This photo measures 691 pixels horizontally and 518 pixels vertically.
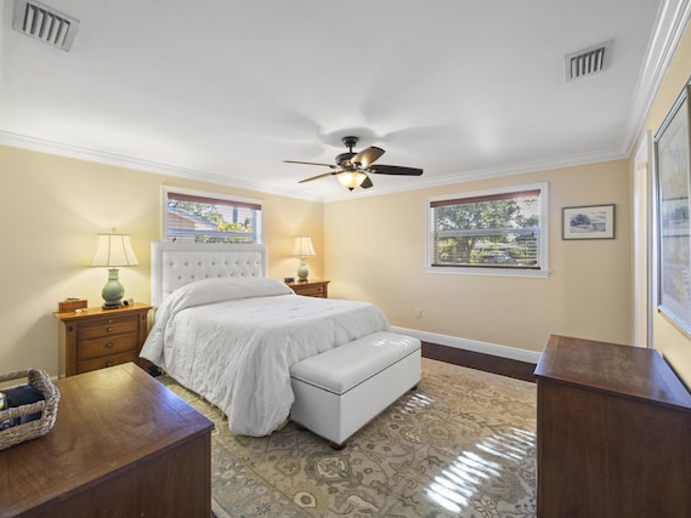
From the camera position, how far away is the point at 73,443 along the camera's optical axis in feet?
3.23

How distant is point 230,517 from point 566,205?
12.9ft

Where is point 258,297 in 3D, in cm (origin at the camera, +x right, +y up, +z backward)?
(-100, -44, -373)

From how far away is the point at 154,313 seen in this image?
3.60 metres

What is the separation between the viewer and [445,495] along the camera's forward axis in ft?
5.67

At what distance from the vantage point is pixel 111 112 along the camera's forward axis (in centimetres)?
237

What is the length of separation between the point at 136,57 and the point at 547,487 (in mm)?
2860

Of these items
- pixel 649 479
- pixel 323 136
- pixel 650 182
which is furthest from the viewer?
pixel 323 136

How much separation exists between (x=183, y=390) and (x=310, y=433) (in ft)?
4.63

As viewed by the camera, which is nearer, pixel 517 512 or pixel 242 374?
pixel 517 512

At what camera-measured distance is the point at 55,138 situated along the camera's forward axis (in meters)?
2.87

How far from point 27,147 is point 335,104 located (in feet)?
9.17

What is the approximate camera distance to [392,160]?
142 inches

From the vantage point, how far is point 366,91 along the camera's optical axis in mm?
2085

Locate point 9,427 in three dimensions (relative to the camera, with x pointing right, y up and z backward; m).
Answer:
(-0.99, -0.49, -0.95)

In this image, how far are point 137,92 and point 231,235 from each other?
2416 millimetres

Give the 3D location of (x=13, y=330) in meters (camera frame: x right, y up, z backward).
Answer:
(-2.87, -0.62, -2.80)

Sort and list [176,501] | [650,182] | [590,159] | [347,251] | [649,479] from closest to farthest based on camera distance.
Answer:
[176,501] < [649,479] < [650,182] < [590,159] < [347,251]

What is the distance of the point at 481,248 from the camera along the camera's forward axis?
4139mm

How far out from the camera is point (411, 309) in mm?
4705

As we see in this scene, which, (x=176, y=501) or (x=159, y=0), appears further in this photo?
(x=159, y=0)

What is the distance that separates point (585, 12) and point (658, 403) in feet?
5.34

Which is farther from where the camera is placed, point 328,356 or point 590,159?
point 590,159
